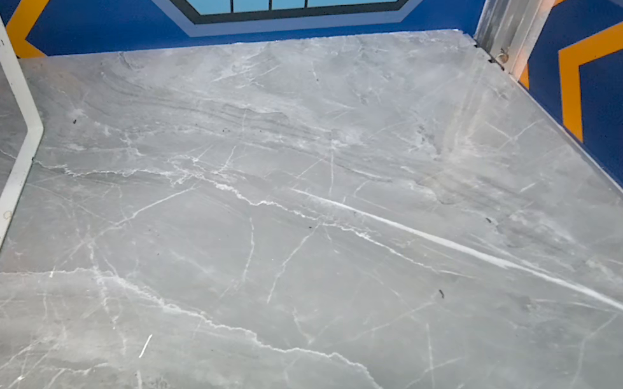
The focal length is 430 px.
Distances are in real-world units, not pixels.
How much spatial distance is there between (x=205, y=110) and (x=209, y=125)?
0.74 inches

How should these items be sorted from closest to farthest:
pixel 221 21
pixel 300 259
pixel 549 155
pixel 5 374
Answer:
1. pixel 5 374
2. pixel 300 259
3. pixel 549 155
4. pixel 221 21

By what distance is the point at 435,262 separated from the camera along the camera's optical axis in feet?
0.80

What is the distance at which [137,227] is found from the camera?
0.24m

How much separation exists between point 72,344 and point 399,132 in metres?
0.25

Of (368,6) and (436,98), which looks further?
(368,6)

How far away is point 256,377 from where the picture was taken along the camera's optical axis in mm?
184

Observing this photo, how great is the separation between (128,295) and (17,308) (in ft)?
0.19

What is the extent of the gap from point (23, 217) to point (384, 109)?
263 millimetres

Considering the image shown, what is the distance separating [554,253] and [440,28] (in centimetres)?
29.5

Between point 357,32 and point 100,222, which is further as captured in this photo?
point 357,32

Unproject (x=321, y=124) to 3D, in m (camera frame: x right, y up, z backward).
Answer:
(0.004, 0.047, -0.325)

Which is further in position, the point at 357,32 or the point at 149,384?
the point at 357,32

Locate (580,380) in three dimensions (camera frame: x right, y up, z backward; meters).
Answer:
(0.111, -0.075, -0.205)

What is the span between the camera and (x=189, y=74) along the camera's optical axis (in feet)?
1.20

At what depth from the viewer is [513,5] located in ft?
1.48

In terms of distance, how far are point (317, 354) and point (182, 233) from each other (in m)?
0.10

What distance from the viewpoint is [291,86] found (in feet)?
1.19

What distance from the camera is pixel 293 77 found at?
0.37 metres

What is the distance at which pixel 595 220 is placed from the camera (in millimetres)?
278

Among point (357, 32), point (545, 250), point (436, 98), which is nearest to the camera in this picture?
point (545, 250)

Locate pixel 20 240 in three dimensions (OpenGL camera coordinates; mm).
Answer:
(-170, -25, -221)

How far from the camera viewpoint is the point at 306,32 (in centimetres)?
45.1
